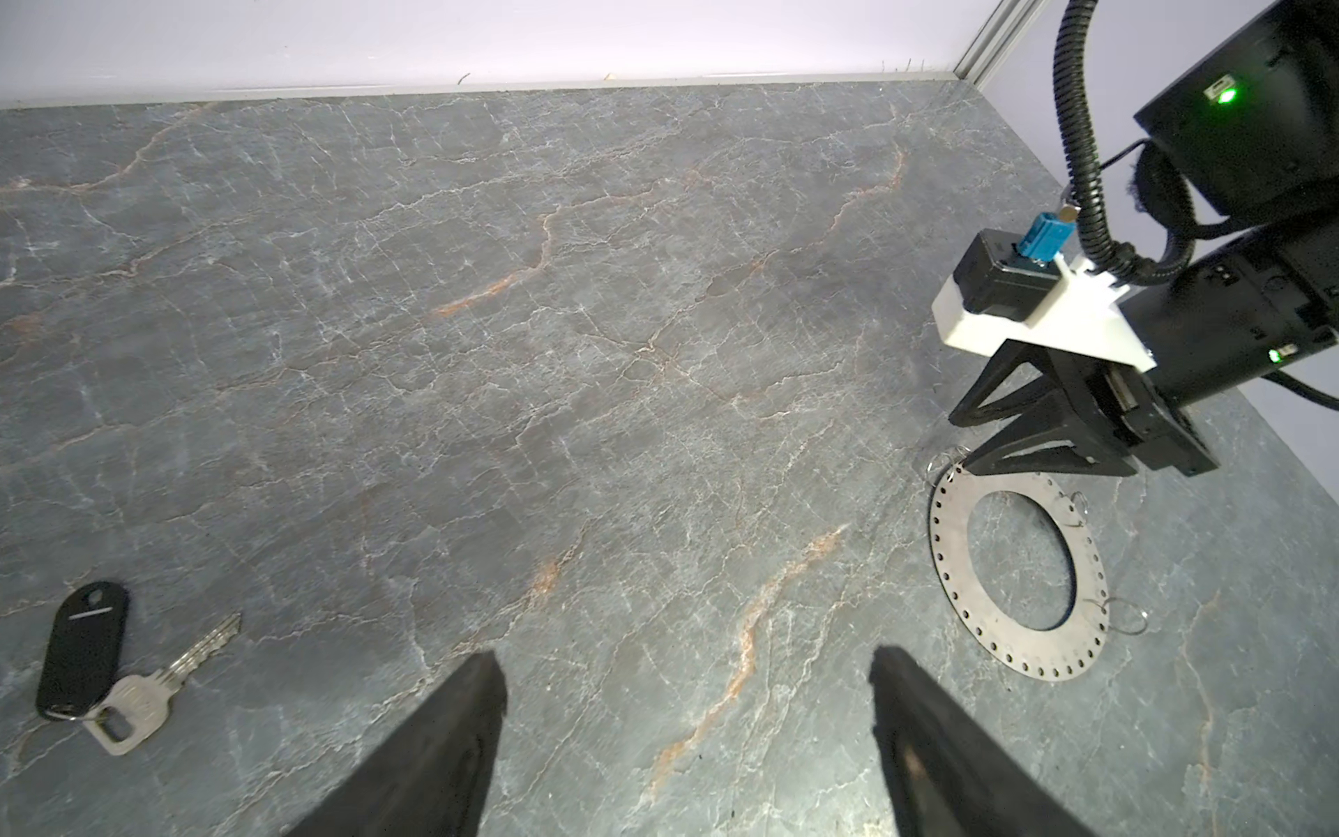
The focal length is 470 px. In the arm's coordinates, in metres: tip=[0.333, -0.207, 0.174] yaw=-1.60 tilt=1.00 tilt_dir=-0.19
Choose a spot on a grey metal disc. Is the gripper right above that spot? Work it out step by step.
Grey metal disc: at (1048, 655)
Going straight down, the gripper lands at: (592, 692)
Offset right in the picture ≈ 0.286 m
Offset up in the picture ≈ 0.018 m
Picture right, in the arm's axes = (cos(yaw), sin(yaw)) = (cos(-1.60), sin(-1.60)) = (-0.029, -1.000)
Picture up, in the arm's axes = (-sin(yaw), cos(yaw)) = (1.000, -0.029)
Move = offset right × picture right + offset up × picture up = 0.286 × (-0.029, -1.000) + 0.018 × (1.000, -0.029) = (0.010, -0.287) m
New position = tip + move = (0.333, -0.207) + (0.010, -0.287) = (0.343, -0.494) m
Distance to move = √(0.010² + (-0.287)²) = 0.287 m
Lined up (within 0.02 m)? 0.287 ≥ 0.02, so no
